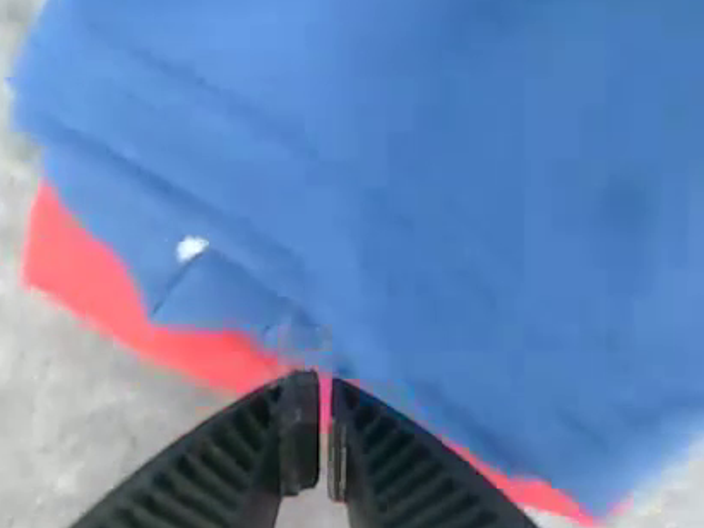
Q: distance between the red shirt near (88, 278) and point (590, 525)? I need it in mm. 166
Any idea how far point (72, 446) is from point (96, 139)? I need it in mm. 121
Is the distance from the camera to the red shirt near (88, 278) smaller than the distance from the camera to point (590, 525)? Yes.
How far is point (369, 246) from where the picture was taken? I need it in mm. 157
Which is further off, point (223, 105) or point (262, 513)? point (223, 105)
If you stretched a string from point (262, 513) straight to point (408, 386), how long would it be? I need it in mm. 60
